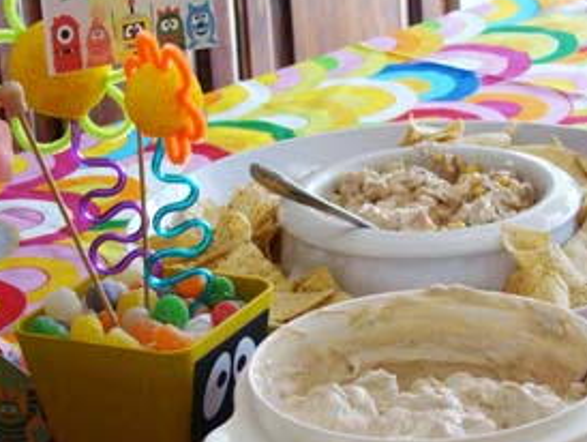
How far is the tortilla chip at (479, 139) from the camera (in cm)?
134.5
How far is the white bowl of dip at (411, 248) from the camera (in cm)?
111.4
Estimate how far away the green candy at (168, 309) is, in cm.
94.6
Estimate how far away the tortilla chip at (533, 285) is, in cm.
107.4
